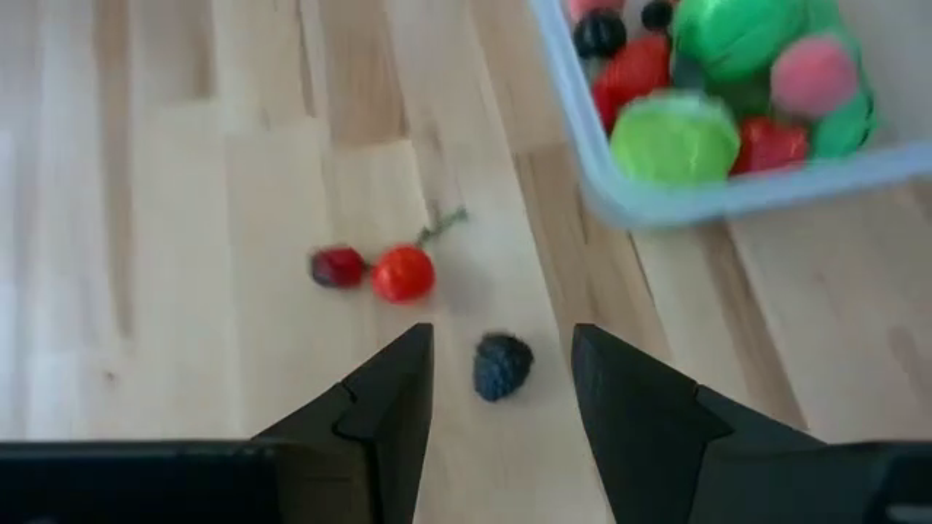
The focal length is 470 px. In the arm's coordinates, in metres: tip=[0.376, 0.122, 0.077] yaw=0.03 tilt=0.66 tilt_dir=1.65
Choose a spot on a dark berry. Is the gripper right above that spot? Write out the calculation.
Dark berry: at (503, 366)
Going straight down, the gripper lands at: (504, 373)
Error right in the picture ≈ -0.001 m
Error up in the picture ≈ 0.003 m
Picture right, in the arm's axes = (cos(yaw), sin(yaw)) = (cos(0.03), sin(0.03)) = (1.000, 0.030)
Picture up, in the arm's axes = (-sin(yaw), cos(yaw)) = (-0.030, 1.000)
Move = error right · picture right + error up · picture up = -0.001 · (1.000, 0.030) + 0.003 · (-0.030, 1.000) = (-0.001, 0.003) m
Target = tip + move = (0.376, 0.122) + (-0.001, 0.003) = (0.375, 0.125) m
Length of the move = √((-0.001)² + 0.003²) = 0.003 m
Lined up (within 0.02 m)? 0.003 < 0.02, so yes
